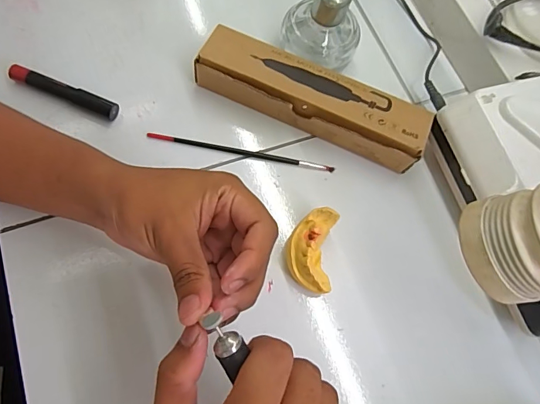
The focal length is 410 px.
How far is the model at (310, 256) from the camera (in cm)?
33.5
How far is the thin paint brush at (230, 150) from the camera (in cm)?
37.8
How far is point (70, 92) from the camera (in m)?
0.378
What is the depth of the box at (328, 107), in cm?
37.9
